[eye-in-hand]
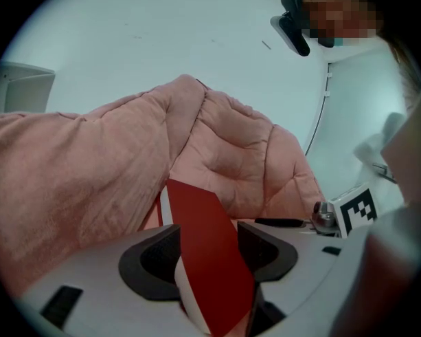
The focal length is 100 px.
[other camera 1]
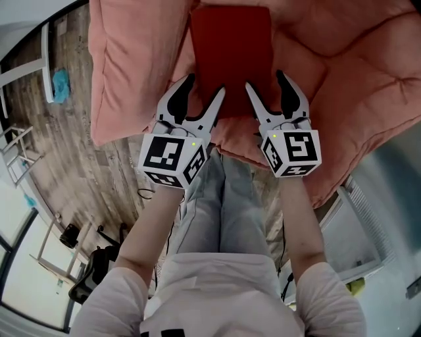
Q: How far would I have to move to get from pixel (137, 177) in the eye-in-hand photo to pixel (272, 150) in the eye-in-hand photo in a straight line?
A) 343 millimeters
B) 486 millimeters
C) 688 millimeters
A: B) 486 millimeters
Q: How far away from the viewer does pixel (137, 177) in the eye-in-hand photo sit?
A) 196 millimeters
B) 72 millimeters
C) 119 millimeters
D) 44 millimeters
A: C) 119 millimeters
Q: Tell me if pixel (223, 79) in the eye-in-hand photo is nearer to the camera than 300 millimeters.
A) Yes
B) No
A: B) No
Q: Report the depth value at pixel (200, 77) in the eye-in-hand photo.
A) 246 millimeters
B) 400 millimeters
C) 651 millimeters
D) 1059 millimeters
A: B) 400 millimeters
